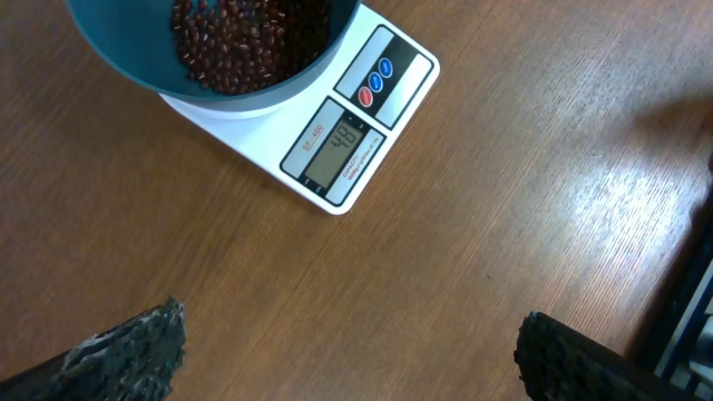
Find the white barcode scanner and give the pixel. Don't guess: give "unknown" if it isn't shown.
unknown

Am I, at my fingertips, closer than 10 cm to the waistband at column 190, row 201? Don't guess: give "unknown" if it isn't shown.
unknown

Moving forward 50 cm along where it's aimed, does the hand stay short of the display at column 334, row 145? Don't guess: give "unknown" if it isn't shown.
nope

